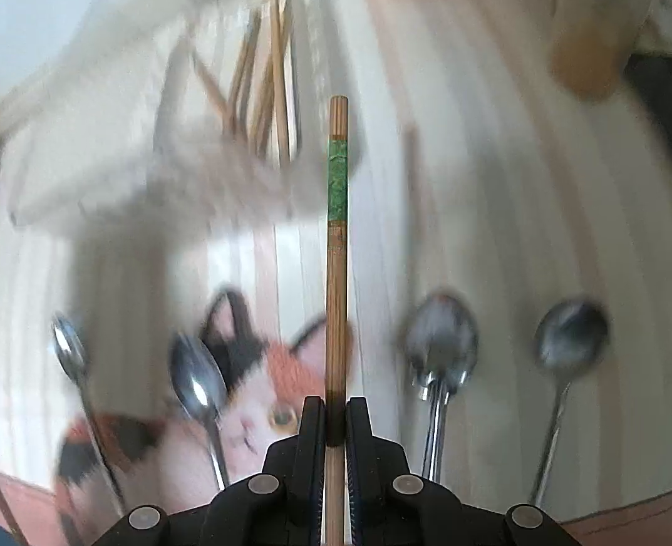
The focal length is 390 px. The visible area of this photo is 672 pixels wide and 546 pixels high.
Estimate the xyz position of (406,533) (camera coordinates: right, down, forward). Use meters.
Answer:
(0.013, 0.049, 0.060)

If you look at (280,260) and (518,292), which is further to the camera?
(280,260)

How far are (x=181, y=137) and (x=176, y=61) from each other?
0.360 feet

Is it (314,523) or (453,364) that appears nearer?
(314,523)

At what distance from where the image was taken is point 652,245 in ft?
0.57

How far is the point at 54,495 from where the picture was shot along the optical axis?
0.24m

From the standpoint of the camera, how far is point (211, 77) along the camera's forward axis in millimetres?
292

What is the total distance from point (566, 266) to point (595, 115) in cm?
11.5

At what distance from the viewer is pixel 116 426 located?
0.23 metres

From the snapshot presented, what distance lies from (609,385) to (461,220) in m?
0.12

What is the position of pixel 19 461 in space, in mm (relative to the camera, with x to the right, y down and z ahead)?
(-324, 181, 258)

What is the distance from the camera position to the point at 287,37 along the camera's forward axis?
28.1 centimetres

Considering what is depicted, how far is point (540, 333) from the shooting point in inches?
7.07

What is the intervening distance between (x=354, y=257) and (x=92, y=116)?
1.114 ft

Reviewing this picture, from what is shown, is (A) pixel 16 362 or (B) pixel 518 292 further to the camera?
(A) pixel 16 362

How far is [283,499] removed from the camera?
0.224 ft

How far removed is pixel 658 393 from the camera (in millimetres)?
153

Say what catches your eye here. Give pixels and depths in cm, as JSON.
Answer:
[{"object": "upper-frame tray", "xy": [87, 185], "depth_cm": 30.4}, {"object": "chopstick", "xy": [336, 285], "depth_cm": 13.2}]
